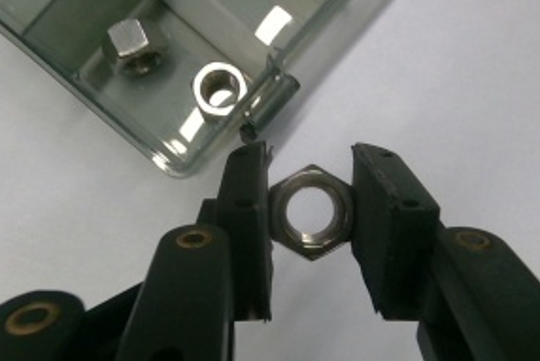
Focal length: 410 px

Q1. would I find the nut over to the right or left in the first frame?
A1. left

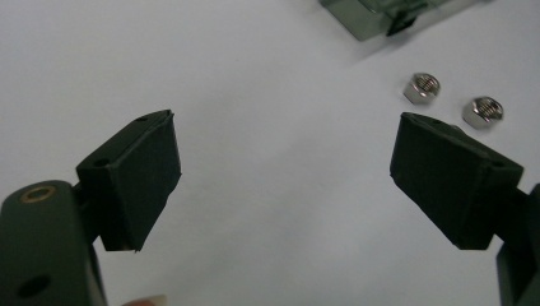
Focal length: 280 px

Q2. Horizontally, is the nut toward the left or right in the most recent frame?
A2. right

